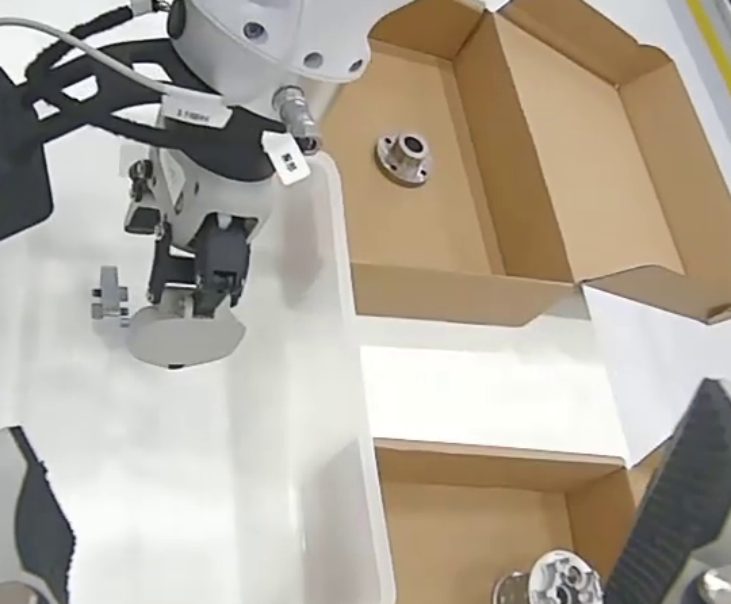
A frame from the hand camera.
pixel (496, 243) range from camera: 22in.
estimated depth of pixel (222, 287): 13in.
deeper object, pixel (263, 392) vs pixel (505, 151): Pixel (505, 151).
